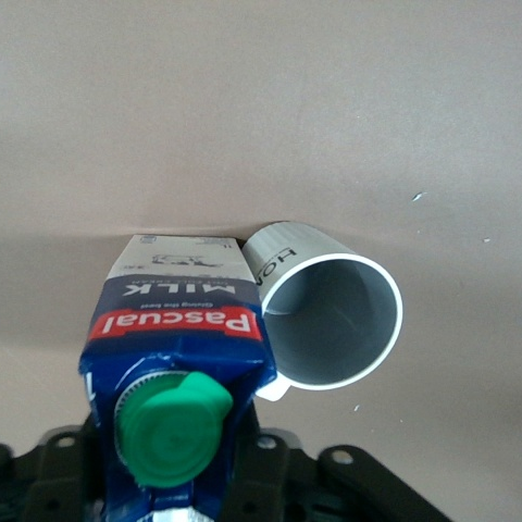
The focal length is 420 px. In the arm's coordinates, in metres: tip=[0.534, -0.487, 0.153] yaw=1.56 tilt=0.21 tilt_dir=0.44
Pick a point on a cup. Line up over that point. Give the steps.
Cup: at (331, 301)
Going straight down, the gripper lands at: (175, 425)
Error right in the image: about 0.115 m
Error up in the image: about -0.004 m
Image right, in the arm's axes = (cos(yaw), sin(yaw)) = (cos(1.56), sin(1.56)) = (0.011, 1.000)
Image up, in the arm's axes = (-sin(yaw), cos(yaw)) = (-1.000, 0.011)
Move = error right * image right + error up * image up = 0.115 * (0.011, 1.000) + (-0.004) * (-1.000, 0.011) = (0.005, 0.115) m
Target = tip + move = (0.534, -0.487) + (0.005, 0.115) = (0.539, -0.372) m
Length of the move = sqrt(0.005^2 + 0.115^2) = 0.115 m
Lined up before the move (within 0.02 m)? 0.115 >= 0.02, so no
